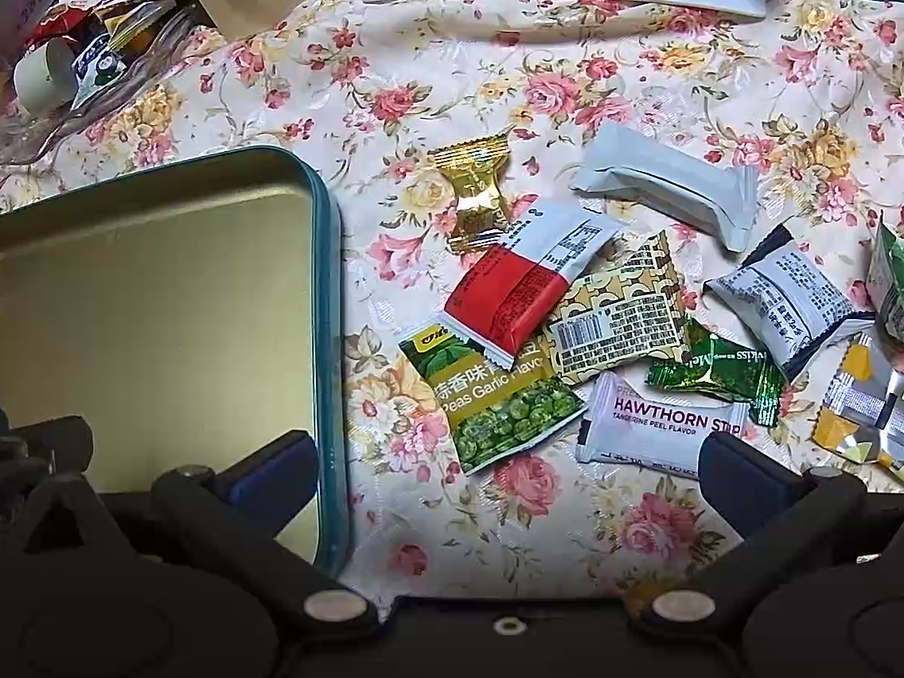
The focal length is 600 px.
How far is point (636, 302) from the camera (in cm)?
22.1
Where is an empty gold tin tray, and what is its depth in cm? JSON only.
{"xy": [22, 263], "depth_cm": 28.6}
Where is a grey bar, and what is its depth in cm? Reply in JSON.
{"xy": [667, 184], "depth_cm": 24.3}
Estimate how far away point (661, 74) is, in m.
0.286
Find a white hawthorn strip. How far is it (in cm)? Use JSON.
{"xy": [659, 422], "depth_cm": 21.7}
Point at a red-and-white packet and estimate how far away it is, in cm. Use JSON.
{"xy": [524, 287], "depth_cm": 22.9}
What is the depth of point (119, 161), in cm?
29.3
